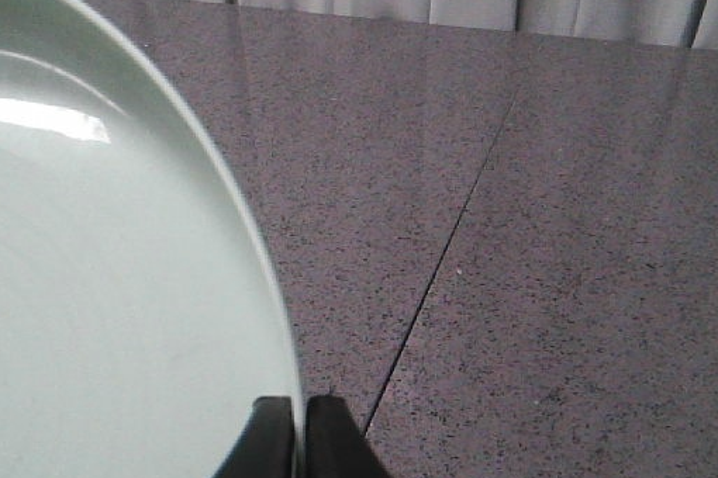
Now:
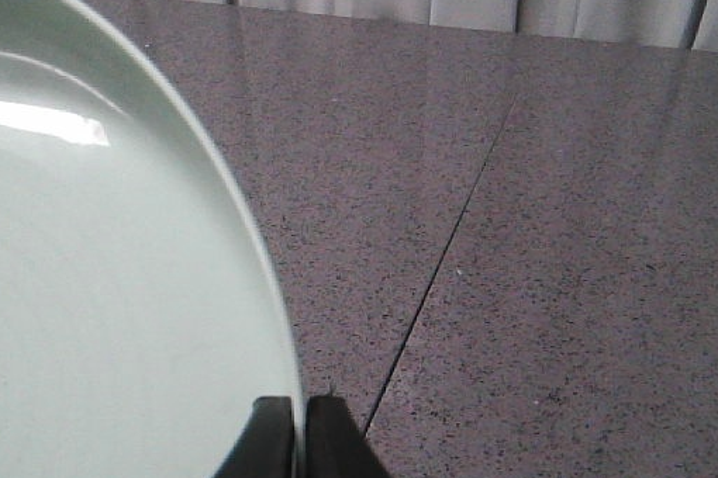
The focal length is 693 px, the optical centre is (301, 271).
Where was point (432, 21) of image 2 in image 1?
[432, 20]
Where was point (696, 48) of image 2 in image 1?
[696, 47]
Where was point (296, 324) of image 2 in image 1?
[295, 323]
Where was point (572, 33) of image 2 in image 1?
[572, 31]
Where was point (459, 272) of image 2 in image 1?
[459, 271]
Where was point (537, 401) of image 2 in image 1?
[537, 401]
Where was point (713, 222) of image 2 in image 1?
[713, 221]
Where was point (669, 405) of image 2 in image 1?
[669, 405]
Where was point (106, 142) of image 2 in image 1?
[106, 141]
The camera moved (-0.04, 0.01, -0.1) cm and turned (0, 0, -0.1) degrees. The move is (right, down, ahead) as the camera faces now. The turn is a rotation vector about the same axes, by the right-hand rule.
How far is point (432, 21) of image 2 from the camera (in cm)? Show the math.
Same point in image 1: (432, 20)
Lens distortion: small
Corrected for the turn = (432, 20) rotated by (0, 0, 0.1) degrees = (432, 20)
Shift in y = 20 - 21 = -1 px, too small to triangulate
Depth ≈ 76.7 cm
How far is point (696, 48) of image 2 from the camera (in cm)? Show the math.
Same point in image 1: (696, 47)
Lens distortion: small
Corrected for the turn = (696, 47) rotated by (0, 0, 0.1) degrees = (696, 48)
Shift in x = 696 - 696 = 0 px, too small to triangulate
Depth ≈ 68.6 cm
